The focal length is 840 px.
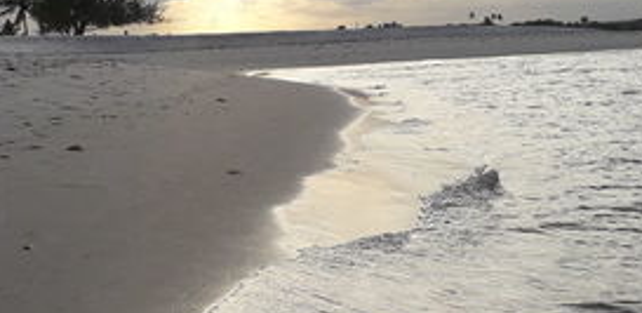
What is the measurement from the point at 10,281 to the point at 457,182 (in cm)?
402

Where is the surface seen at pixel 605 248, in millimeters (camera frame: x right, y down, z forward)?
(1424, 477, 4595)

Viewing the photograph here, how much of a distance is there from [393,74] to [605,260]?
20.5 meters

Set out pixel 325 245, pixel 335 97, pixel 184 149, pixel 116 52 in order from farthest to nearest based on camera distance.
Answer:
pixel 116 52 → pixel 335 97 → pixel 184 149 → pixel 325 245

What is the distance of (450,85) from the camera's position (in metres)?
18.9

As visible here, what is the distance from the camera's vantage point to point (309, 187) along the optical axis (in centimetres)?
602

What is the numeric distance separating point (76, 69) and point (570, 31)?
5271cm

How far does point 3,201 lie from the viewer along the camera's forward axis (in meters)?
4.33

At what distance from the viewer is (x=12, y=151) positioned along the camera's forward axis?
5.88 metres

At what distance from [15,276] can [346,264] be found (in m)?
1.56

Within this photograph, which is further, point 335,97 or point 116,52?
point 116,52

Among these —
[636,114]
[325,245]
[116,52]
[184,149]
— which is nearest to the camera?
[325,245]

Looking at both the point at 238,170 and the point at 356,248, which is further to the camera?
the point at 238,170

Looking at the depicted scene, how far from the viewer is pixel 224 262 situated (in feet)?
12.4

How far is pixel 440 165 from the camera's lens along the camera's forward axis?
24.3 ft

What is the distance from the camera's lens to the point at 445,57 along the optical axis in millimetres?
36583

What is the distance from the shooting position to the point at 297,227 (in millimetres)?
4684

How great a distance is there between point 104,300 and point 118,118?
19.1 feet

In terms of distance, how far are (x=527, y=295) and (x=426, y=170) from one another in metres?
3.43

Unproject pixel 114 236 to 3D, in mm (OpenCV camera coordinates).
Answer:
(-986, 379, 3931)

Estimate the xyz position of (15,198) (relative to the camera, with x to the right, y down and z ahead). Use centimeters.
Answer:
(-166, 22, 441)

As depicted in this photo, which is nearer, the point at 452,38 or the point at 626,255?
the point at 626,255

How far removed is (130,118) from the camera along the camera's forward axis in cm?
874
